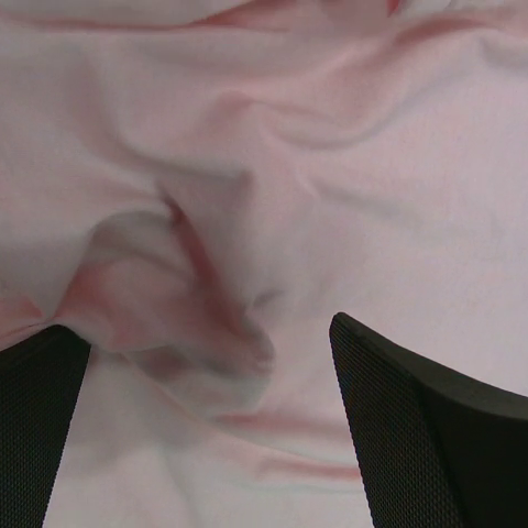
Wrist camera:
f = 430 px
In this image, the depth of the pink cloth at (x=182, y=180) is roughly 0.140 meters.
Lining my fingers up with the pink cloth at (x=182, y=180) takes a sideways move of 0.008 meters left.
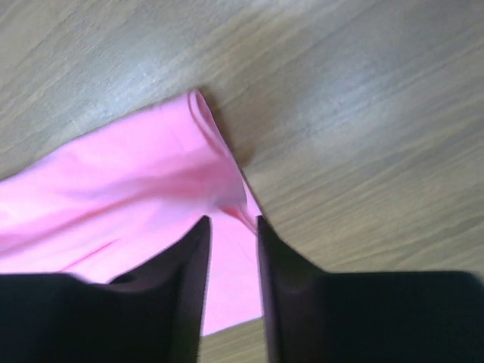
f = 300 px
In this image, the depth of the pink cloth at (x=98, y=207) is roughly 0.220 meters.
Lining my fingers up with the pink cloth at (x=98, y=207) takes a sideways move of 0.102 meters left.
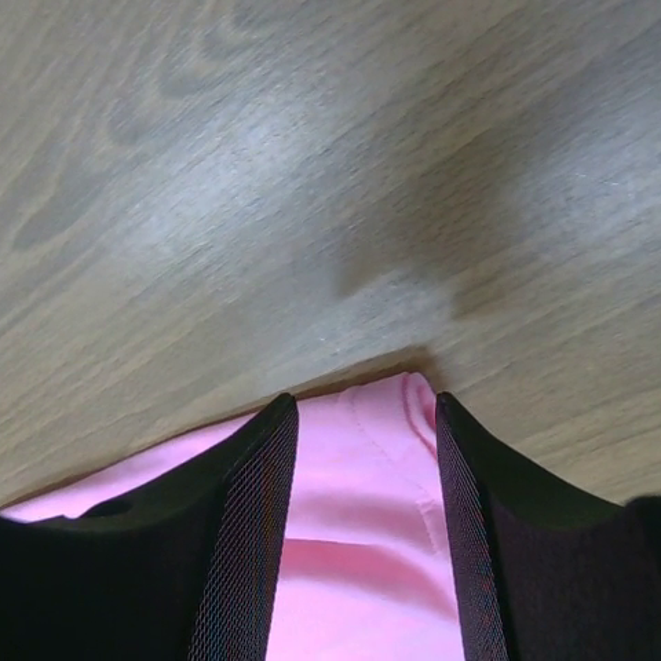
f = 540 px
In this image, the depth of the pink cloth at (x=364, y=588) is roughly 0.234 meters.
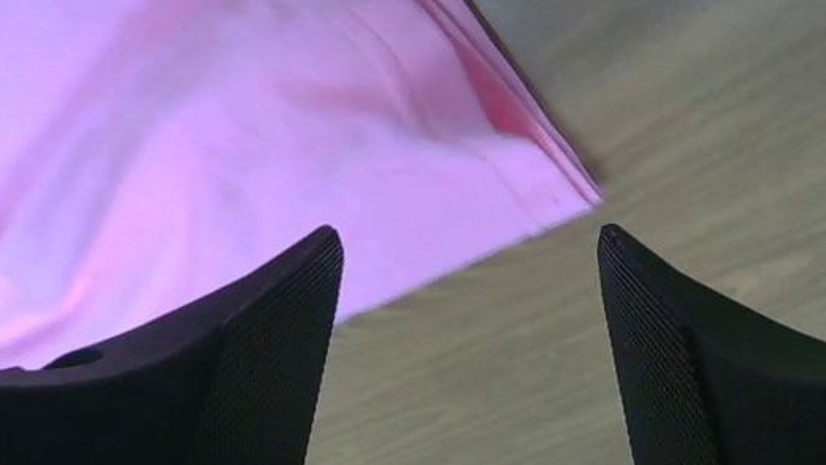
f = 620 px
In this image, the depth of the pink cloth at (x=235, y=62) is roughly 0.175 meters.
